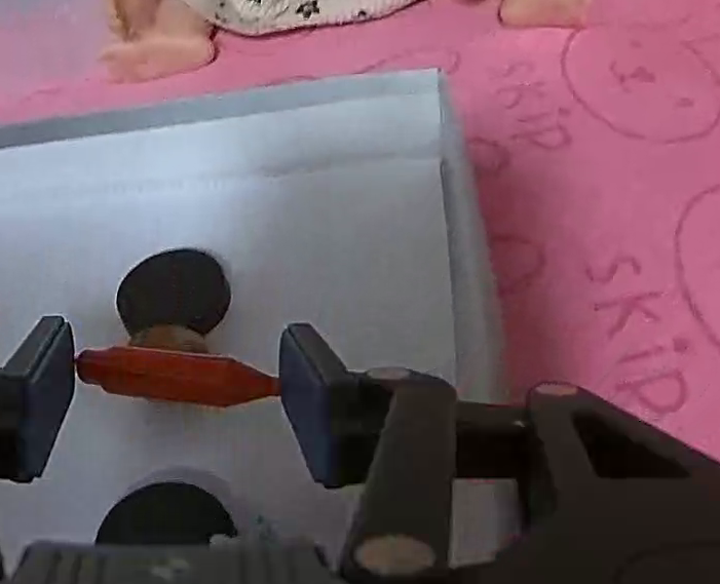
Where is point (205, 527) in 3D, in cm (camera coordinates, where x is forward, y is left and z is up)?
(16.9, 3.3, -5.5)

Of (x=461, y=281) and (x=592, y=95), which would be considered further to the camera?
(x=592, y=95)

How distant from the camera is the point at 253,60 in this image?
0.313 meters

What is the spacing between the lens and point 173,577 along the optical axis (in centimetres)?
5.7

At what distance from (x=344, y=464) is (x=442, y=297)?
115 millimetres

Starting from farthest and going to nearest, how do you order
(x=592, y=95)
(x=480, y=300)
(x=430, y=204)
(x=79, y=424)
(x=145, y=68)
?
1. (x=145, y=68)
2. (x=592, y=95)
3. (x=430, y=204)
4. (x=79, y=424)
5. (x=480, y=300)

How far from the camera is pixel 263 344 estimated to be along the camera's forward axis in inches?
8.20

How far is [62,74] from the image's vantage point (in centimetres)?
32.8

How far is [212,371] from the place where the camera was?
150 mm

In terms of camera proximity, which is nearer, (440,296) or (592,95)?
(440,296)

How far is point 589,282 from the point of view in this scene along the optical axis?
8.40 inches

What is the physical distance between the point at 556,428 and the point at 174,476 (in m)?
0.121

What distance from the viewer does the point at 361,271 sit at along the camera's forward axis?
22.1cm

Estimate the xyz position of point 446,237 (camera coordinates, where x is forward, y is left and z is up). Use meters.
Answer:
(0.225, -0.026, 0.015)

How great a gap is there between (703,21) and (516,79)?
93 millimetres

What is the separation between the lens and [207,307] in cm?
21.3

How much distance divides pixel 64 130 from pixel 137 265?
6.0 centimetres

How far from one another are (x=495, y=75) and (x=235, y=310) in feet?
0.457

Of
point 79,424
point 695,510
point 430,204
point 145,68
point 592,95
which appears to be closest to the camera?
point 695,510

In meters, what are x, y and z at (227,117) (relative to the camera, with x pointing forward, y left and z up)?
(0.243, 0.043, 0.057)

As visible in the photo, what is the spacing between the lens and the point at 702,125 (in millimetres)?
247

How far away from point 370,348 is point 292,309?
2.6 cm

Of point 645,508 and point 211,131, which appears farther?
point 211,131
